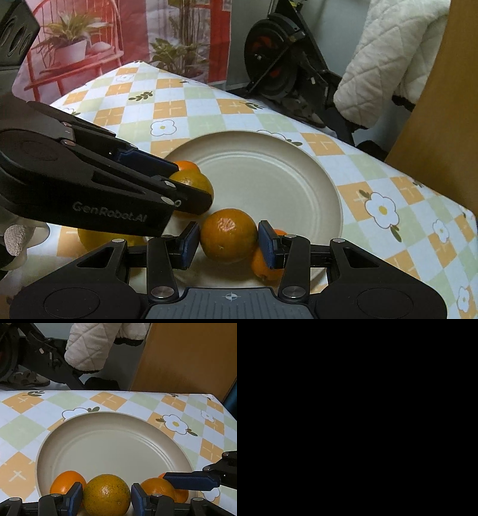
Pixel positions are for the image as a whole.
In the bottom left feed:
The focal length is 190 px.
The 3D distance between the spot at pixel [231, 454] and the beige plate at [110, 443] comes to 15.9 centimetres.
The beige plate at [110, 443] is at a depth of 25.9 centimetres.
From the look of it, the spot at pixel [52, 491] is 15.2 centimetres from the camera.
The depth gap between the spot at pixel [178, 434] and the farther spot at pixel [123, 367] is 86.8 centimetres.
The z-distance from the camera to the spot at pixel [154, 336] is 49.9 centimetres.
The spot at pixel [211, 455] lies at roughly 31.3 centimetres from the camera.
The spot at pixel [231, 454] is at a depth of 16.0 centimetres.
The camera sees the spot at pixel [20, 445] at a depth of 22.5 centimetres.
